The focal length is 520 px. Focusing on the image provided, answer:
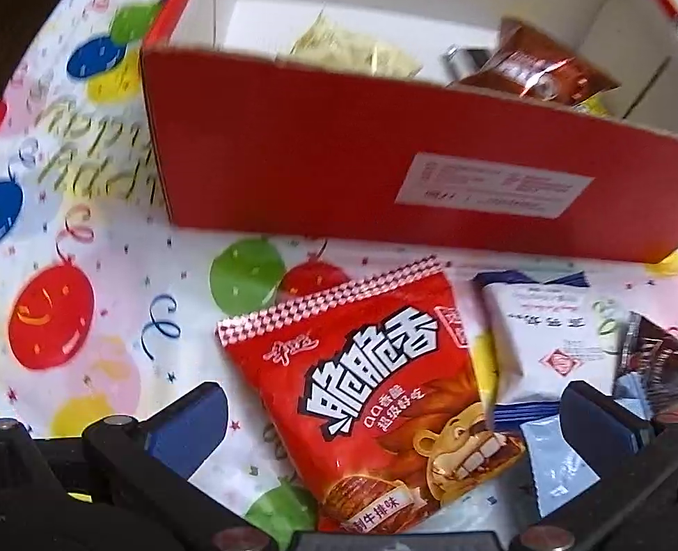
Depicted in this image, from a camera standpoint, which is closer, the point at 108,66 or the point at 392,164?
the point at 392,164

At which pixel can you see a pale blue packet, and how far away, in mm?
(554, 460), 183 mm

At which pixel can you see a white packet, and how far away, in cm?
(540, 349), 22.1 cm

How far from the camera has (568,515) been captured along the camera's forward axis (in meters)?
0.062

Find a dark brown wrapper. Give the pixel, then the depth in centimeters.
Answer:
(665, 363), 20.9 centimeters

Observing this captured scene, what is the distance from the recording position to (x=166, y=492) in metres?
0.074

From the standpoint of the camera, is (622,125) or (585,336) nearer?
(622,125)

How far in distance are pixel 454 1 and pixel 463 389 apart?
0.291m

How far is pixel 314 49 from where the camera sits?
0.256 metres

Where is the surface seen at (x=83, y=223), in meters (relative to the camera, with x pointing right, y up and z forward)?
(-0.128, 0.025, 0.238)

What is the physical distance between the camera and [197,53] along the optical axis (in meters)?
0.150

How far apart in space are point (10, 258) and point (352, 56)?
204mm

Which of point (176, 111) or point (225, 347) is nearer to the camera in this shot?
point (176, 111)

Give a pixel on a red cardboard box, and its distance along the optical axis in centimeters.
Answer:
(443, 168), 19.9 centimeters

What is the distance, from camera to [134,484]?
0.075 m

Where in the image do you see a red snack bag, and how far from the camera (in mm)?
[387, 398], 192 mm

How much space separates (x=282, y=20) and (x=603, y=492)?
34.7 cm

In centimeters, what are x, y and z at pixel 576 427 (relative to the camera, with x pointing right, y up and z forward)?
(5.9, -3.9, 11.9)

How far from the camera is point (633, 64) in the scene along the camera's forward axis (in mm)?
292

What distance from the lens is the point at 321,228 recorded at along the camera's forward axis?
0.792 ft

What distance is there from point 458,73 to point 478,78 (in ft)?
0.280

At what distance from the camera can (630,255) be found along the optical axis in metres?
0.264
